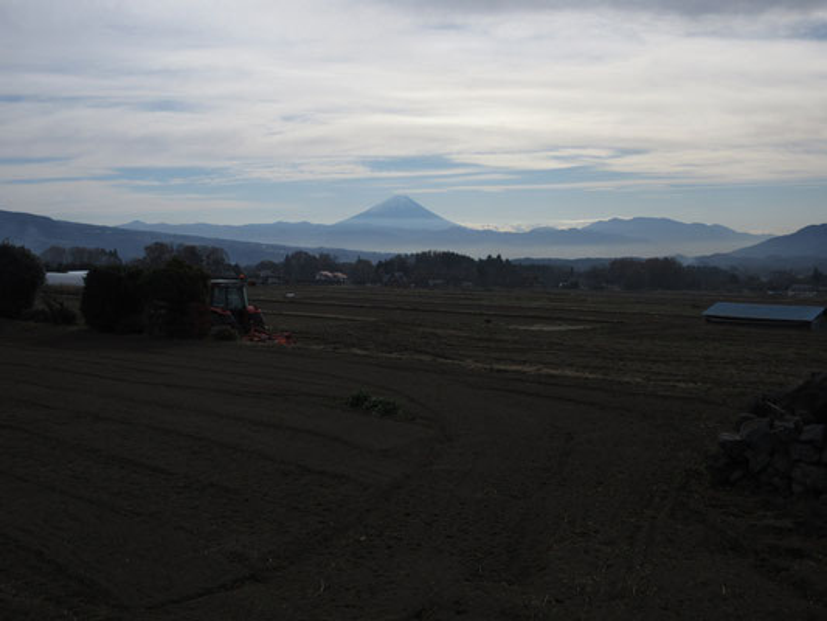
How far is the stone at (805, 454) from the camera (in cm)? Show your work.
Edge pixels: (790, 450), (821, 455)
Actual span ≈ 39.8 cm
Span in pixels = √((821 − 790)² + (455 − 450)²) = 31 px
Focal length ≈ 760 px
Depth = focal length × actual span ÷ span in pixels = 760 × 39.8 ÷ 31 = 975.7 cm
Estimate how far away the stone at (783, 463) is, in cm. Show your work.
Edge pixels: (783, 452), (783, 474)
Actual span ≈ 28.0 cm
Span in pixels = 474 − 452 = 22 px
Depth = focal length × actual span ÷ span in pixels = 760 × 28.0 ÷ 22 = 967.3 cm
